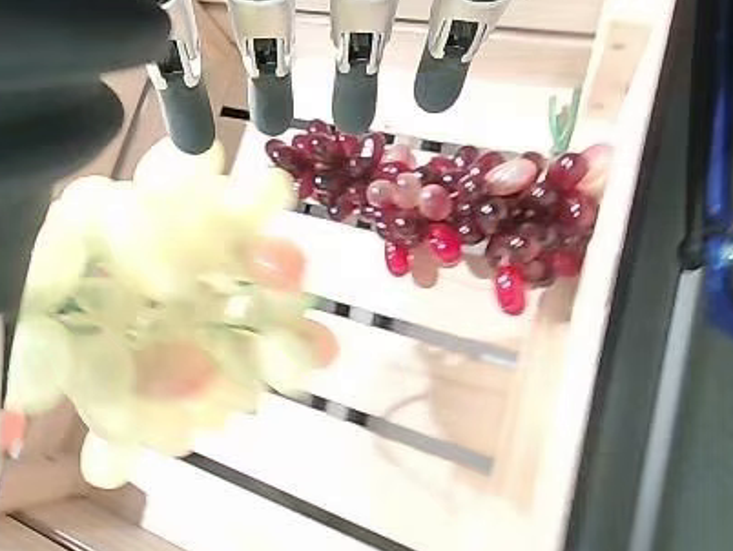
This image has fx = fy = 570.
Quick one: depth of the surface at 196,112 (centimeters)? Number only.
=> 15.5
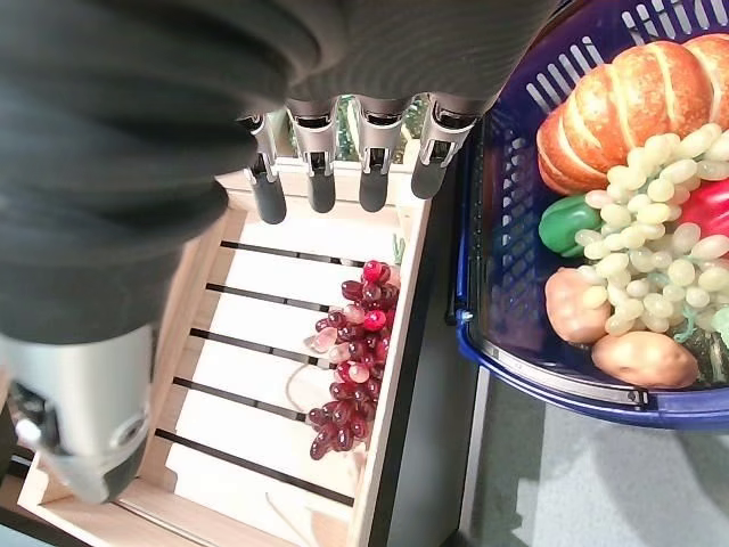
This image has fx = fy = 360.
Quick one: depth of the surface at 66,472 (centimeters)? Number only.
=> 6.8
